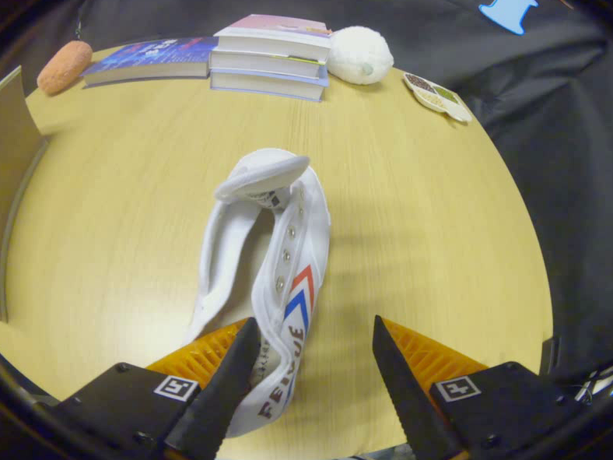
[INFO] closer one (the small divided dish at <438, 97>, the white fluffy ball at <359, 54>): The white fluffy ball
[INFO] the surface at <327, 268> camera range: 0.226 m
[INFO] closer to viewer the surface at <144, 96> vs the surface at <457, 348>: The surface at <457, 348>
